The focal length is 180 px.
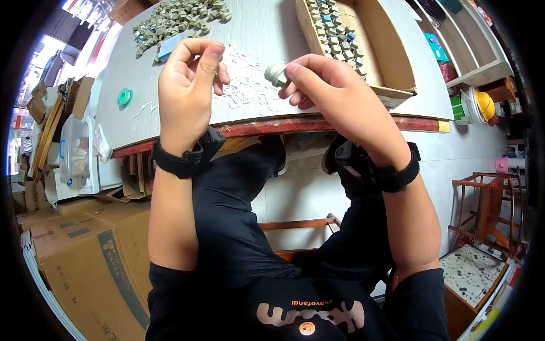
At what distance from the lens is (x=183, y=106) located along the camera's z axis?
137mm

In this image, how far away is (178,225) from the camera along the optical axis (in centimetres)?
18.4

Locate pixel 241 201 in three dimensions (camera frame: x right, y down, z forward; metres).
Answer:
(-0.058, 0.056, 0.316)

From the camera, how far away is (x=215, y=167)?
1.029ft

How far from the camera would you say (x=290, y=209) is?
0.97 meters

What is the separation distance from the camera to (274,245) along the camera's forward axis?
0.95 metres

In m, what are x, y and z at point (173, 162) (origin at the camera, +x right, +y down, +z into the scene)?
(-0.107, -0.009, 0.166)

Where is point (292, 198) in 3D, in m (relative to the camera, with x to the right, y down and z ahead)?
(0.110, 0.152, 0.965)

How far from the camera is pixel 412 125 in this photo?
1.067ft

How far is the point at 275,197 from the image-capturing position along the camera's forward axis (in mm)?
967

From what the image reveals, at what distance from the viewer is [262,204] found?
947 millimetres

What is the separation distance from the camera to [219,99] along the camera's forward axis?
329 millimetres
